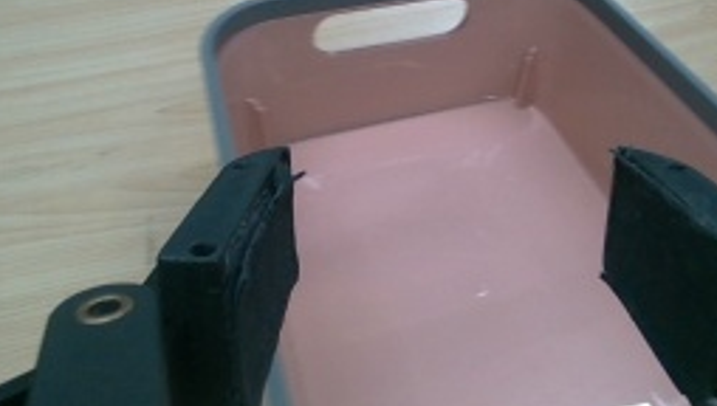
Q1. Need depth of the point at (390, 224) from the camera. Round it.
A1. Roughly 30 centimeters from the viewpoint.

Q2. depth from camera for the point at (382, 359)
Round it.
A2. It's roughly 26 centimeters from the lens.

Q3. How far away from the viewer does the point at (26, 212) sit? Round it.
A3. Roughly 31 centimeters from the viewpoint.

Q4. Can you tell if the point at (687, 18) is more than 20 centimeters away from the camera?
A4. yes

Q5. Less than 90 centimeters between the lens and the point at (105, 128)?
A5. yes

